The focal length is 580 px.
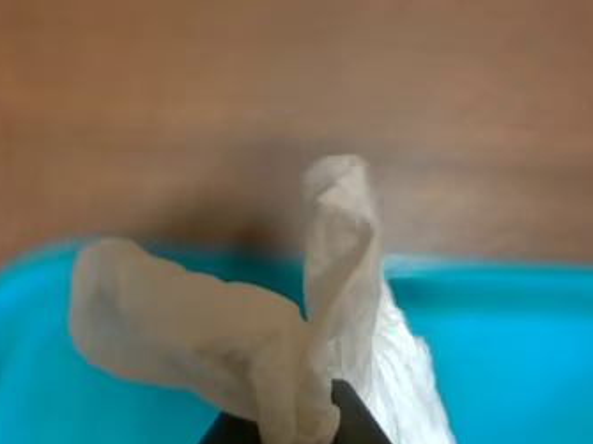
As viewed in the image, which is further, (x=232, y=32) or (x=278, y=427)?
(x=232, y=32)

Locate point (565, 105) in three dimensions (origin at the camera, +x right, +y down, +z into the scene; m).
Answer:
(0.095, -0.041, 0.200)

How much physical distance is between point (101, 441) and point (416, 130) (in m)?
0.14

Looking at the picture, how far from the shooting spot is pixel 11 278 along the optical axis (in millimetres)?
167

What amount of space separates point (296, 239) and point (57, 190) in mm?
80

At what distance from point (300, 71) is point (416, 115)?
0.04 m

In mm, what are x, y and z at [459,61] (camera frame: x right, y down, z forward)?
(58, -57, 200)

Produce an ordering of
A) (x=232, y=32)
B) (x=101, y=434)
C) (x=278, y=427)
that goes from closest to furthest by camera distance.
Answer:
(x=278, y=427), (x=101, y=434), (x=232, y=32)

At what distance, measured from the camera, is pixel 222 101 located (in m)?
0.20

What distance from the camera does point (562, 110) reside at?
0.656 ft

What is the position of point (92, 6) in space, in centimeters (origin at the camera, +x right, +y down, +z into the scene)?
(-7.1, -7.5, 19.6)

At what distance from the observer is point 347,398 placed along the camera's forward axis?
8.5cm

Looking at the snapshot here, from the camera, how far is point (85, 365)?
0.18 m

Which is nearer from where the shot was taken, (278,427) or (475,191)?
(278,427)

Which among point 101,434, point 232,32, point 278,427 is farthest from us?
point 232,32

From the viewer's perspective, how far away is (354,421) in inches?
3.04

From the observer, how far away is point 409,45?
20.0cm

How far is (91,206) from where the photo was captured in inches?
7.40

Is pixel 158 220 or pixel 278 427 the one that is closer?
pixel 278 427

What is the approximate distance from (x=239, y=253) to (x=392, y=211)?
52 millimetres

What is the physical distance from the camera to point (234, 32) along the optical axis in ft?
0.65

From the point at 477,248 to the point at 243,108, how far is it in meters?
0.09

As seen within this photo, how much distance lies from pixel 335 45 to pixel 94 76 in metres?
0.08
